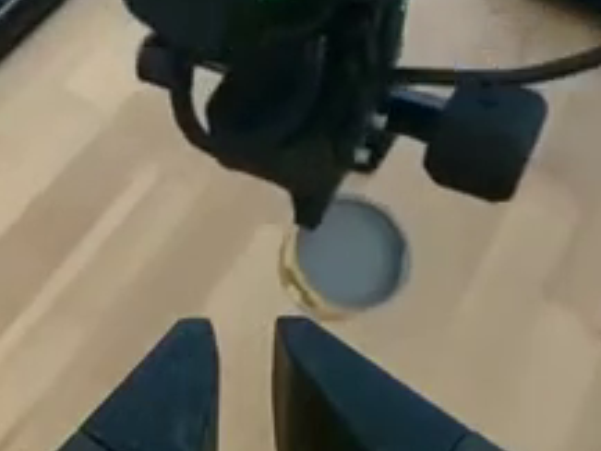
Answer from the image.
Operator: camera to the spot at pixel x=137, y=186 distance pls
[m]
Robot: 0.636 m.
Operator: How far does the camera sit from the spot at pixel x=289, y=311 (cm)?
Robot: 60.4 cm.
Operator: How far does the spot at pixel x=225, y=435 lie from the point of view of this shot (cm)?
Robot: 54.8 cm.
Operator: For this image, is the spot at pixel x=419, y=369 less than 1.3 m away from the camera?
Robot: Yes.
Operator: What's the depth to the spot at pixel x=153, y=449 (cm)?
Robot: 7.0 cm.
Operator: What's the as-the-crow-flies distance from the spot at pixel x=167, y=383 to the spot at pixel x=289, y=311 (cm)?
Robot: 52.1 cm.
